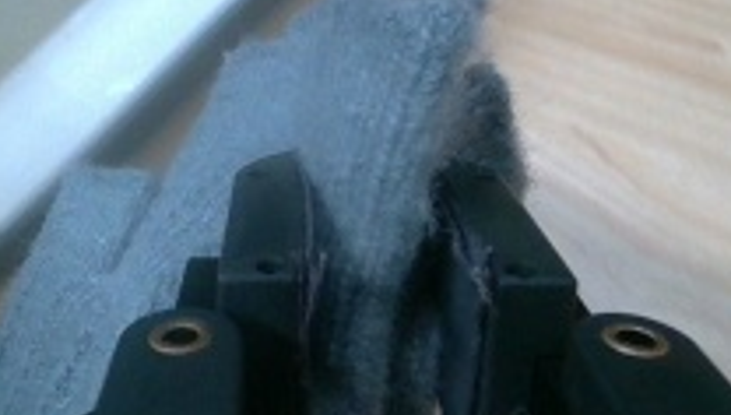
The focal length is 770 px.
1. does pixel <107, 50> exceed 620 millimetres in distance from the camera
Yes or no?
no
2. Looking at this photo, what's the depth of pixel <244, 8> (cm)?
Approximately 23.2 centimetres.
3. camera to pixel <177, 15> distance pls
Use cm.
I'd estimate 37.4 centimetres.
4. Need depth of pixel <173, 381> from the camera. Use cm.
Somewhere near 6.4 centimetres.
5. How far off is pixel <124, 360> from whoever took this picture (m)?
Around 0.066 metres.
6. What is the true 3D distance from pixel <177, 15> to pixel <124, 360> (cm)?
I'd say 33.5 centimetres.
